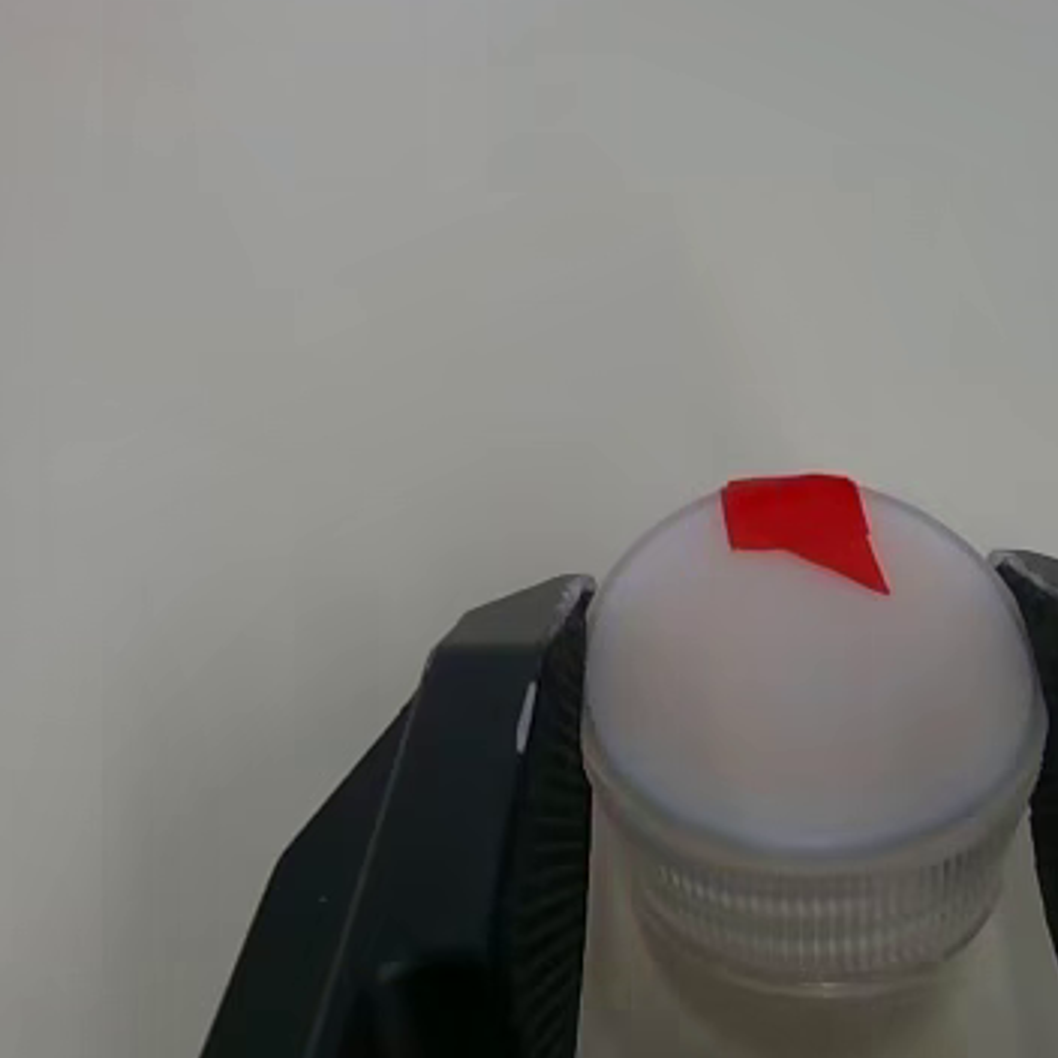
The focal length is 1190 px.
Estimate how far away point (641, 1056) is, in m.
0.09
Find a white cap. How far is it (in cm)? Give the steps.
Position in the image: (816, 740)
Opposite edges: (587, 747), (1041, 738)
Span in pixels = sqrt((1041 - 587)^2 + (747 - 738)^2) = 454 px
Real span ≈ 3.2 cm
Distance = focal length * real span / span in pixels = 1190 * 3.2 / 454 = 8.4 cm
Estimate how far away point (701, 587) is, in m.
0.09
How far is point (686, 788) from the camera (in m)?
0.08
